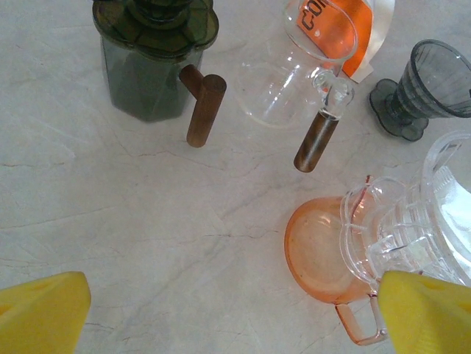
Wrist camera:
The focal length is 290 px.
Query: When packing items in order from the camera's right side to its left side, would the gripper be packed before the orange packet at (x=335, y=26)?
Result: no
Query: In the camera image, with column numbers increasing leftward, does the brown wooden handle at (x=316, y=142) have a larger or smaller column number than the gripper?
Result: smaller
